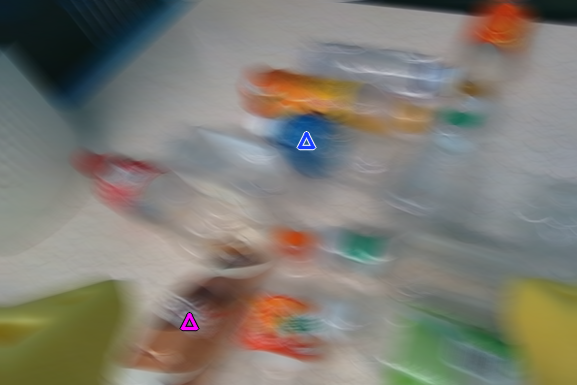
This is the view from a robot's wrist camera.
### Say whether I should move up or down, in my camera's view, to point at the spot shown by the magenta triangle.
Down.

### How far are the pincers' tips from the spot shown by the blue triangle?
About 295 millimetres.

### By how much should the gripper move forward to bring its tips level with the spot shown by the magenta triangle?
About 141 millimetres.

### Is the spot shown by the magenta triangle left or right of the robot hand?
Left.

